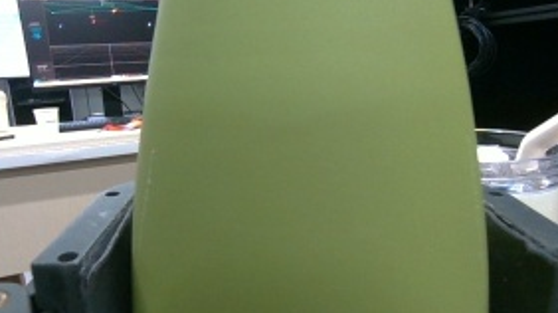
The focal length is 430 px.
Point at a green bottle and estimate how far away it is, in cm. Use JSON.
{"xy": [311, 258], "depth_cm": 6.5}
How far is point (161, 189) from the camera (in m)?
0.070
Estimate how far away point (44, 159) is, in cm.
129.9
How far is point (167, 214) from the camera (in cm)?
6.9
